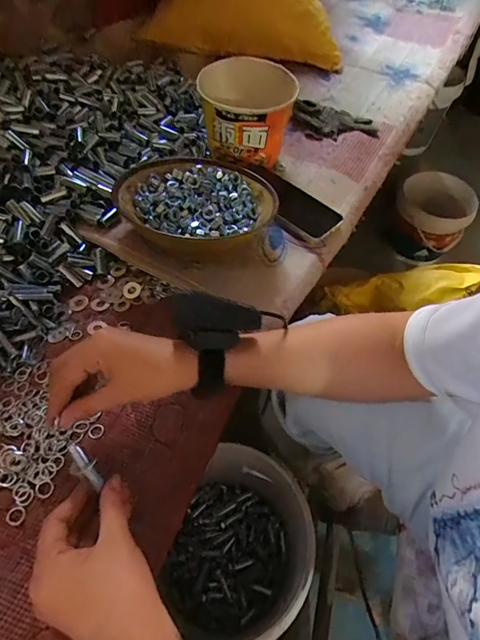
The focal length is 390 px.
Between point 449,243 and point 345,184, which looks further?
point 449,243

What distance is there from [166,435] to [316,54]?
32.81 inches

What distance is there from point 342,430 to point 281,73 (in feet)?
1.67

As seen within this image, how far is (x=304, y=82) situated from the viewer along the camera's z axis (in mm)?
794

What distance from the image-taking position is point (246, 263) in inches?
18.91

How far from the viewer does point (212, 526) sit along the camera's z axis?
69.8 cm

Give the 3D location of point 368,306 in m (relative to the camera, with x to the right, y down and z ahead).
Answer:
(0.273, -0.030, 0.832)

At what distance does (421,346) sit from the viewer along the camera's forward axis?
0.30 m

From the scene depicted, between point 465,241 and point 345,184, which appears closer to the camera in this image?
point 345,184

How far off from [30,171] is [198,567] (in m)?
0.67

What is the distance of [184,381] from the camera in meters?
0.31

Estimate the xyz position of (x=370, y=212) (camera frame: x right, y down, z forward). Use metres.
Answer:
(0.362, -0.298, 1.083)

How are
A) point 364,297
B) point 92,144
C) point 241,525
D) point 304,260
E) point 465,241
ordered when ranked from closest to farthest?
point 304,260 < point 92,144 < point 241,525 < point 364,297 < point 465,241

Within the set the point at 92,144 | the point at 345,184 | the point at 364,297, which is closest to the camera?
the point at 92,144

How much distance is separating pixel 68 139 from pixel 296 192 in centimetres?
32.7

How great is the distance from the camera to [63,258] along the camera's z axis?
46.5 cm

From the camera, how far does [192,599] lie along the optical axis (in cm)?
65.0

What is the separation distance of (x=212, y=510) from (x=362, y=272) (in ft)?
1.96

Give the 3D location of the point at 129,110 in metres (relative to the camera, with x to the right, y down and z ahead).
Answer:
(-0.180, -0.342, 0.638)

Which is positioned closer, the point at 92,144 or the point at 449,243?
the point at 92,144

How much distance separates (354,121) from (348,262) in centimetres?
59.1

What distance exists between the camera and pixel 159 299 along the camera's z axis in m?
0.47

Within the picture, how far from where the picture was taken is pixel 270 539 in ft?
2.31
